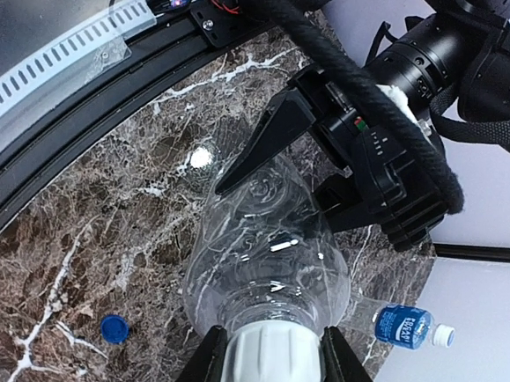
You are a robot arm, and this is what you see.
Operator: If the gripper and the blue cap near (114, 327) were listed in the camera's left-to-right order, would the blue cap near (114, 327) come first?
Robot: yes
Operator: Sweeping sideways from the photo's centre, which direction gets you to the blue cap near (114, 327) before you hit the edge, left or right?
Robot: left
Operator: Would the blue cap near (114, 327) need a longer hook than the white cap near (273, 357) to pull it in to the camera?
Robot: yes
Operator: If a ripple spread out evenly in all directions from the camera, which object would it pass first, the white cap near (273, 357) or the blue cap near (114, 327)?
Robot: the white cap
